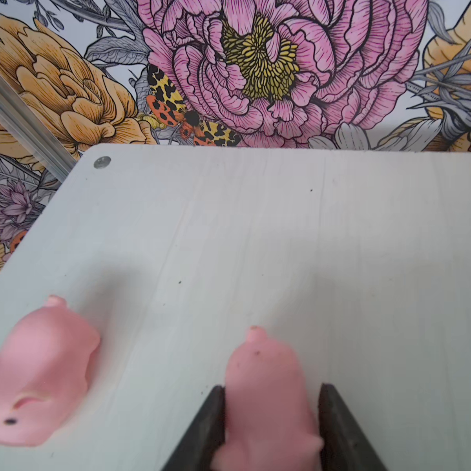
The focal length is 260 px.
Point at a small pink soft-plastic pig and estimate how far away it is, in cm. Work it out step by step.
Pixel: (28, 395)
Opposite edges: (5, 340), (69, 414)
Size in the image = sqrt((69 - 5)**2 + (414 - 340)**2) = 98 px
True size ~ 3.6 cm
Depth = focal length * true size / size in the image = 260 * 3.6 / 98 = 9.6 cm
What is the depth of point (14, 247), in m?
0.541
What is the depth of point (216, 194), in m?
0.161
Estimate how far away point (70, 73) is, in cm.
41.5
